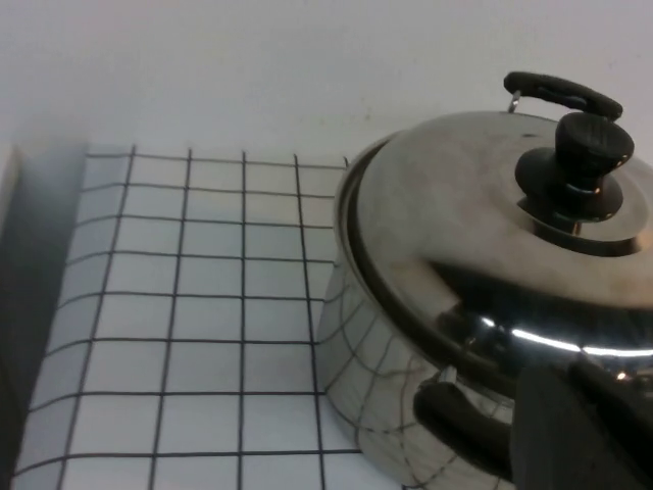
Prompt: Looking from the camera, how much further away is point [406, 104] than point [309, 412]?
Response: 16.7 centimetres more distance.

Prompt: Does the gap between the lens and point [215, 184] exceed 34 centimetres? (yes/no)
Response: Yes.

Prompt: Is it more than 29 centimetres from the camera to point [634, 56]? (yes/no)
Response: Yes.

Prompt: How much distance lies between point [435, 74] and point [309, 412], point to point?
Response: Somewhere around 32.1 centimetres.

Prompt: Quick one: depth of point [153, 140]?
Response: Estimated at 57.6 centimetres.

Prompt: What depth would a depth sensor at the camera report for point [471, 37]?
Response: Roughly 52.8 centimetres from the viewpoint.

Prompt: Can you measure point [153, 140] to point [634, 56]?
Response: I get 44.1 centimetres.

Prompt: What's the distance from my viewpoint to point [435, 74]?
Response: 55.1 centimetres or so.

